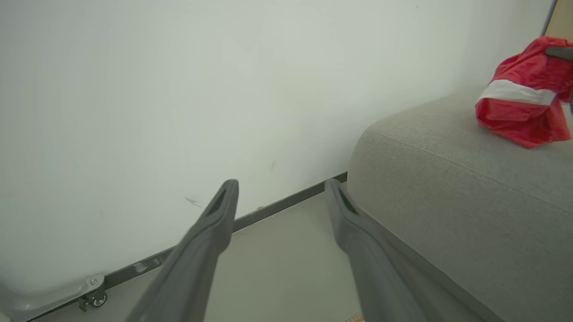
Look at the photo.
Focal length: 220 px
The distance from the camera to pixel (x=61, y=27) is 37.8 centimetres.
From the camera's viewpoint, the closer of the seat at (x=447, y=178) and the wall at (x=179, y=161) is the seat.
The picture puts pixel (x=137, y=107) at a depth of 48.8 centimetres.
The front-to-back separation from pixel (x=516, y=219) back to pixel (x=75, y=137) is 14.6 centimetres.
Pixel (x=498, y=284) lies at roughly 34.1 centimetres from the camera.
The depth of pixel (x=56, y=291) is 52.5 centimetres.
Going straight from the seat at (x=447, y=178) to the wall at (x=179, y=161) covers 60.4 centimetres.
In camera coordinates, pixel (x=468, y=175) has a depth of 36.8 centimetres.
